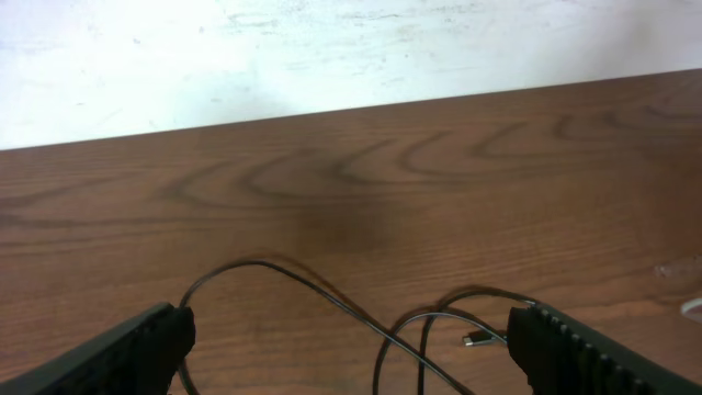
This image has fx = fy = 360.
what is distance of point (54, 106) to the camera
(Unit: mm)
416 millimeters.

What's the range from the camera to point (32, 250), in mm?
388 millimeters.

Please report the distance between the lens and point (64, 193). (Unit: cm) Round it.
43 centimeters.

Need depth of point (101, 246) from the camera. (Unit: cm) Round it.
39 centimeters.

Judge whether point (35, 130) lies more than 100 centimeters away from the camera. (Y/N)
N.

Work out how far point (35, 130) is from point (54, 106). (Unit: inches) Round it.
2 inches.

